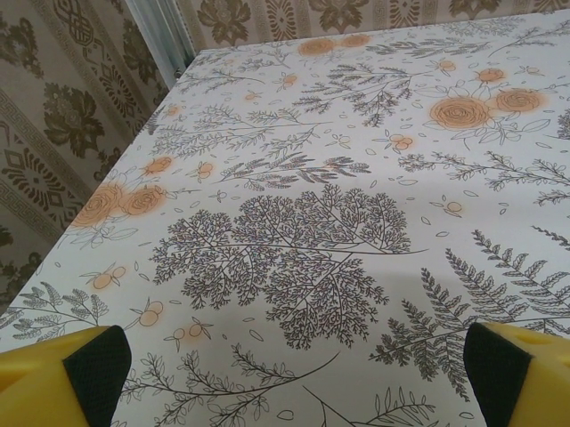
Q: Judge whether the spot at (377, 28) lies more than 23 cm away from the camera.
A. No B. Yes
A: B
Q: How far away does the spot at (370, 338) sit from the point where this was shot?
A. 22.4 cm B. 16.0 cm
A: B
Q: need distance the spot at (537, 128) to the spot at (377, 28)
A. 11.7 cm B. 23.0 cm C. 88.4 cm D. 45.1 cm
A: B
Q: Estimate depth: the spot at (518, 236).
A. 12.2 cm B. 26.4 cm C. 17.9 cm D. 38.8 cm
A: C
